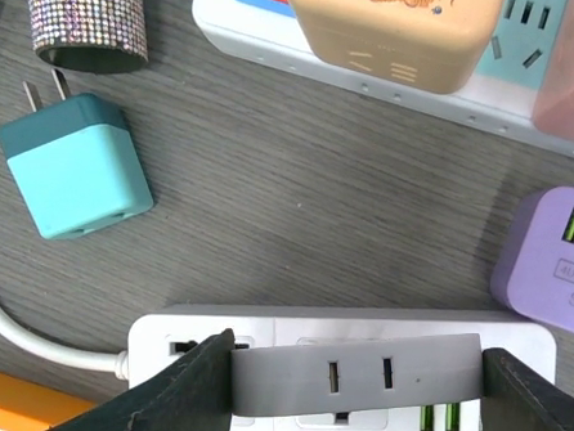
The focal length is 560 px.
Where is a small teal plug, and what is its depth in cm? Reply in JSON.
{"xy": [66, 144], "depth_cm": 20.3}
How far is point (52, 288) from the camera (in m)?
0.236
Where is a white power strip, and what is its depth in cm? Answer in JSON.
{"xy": [267, 327], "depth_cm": 20.4}
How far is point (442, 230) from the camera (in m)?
0.228
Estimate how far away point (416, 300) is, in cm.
23.2
